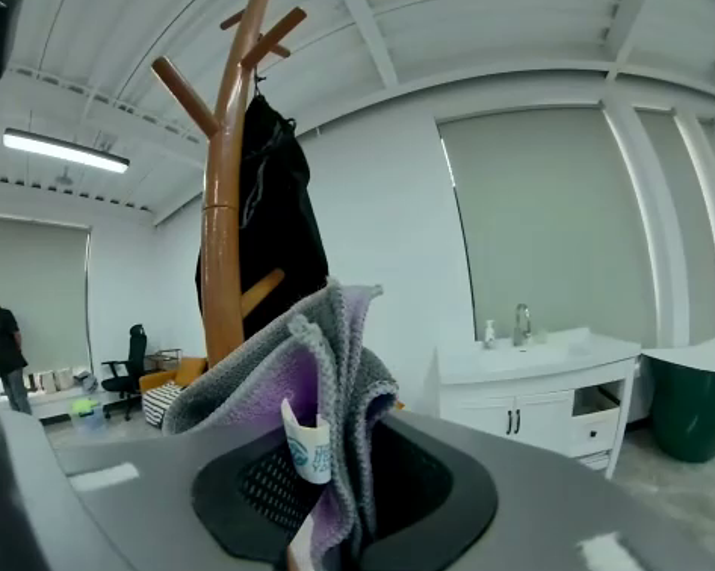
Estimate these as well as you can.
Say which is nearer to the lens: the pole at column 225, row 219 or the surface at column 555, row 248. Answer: The pole at column 225, row 219
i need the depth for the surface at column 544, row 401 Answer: 77 centimeters
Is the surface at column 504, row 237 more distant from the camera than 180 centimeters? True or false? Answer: False
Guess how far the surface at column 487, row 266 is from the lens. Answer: 135 centimeters
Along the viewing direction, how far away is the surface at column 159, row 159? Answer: 181 centimeters
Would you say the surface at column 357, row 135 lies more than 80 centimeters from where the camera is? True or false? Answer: True
